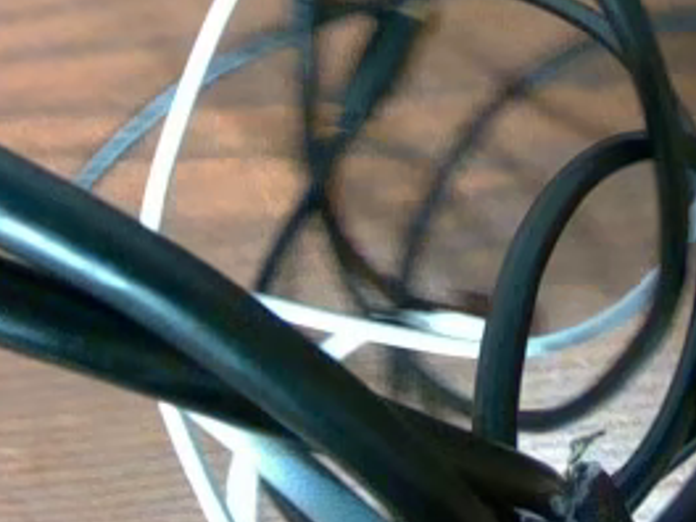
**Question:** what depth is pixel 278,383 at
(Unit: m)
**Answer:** Approximately 0.068 m.

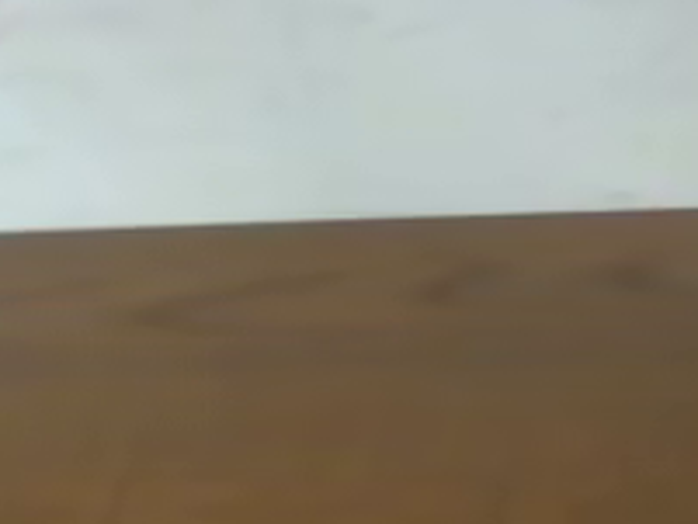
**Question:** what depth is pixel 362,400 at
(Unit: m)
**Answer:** Approximately 0.457 m.

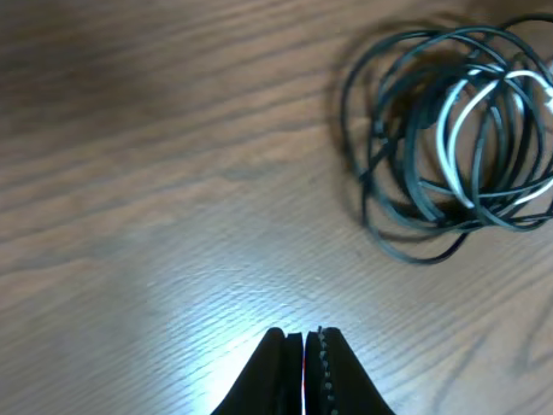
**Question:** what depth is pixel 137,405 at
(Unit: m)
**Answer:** Approximately 0.217 m.

